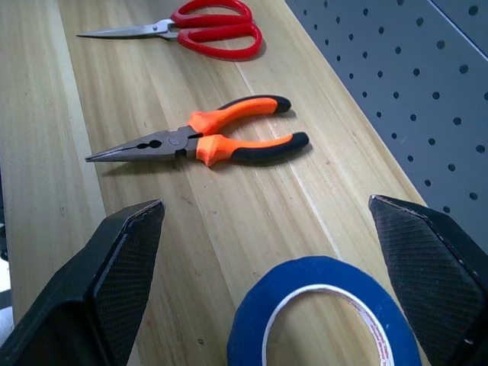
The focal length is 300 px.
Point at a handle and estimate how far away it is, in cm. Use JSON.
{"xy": [192, 38], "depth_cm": 28.3}
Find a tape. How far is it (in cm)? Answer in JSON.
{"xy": [295, 277], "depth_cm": 18.8}
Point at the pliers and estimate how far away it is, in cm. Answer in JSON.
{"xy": [195, 140], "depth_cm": 21.7}
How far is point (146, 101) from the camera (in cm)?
24.8
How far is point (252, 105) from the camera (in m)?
0.240
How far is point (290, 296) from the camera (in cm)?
18.2
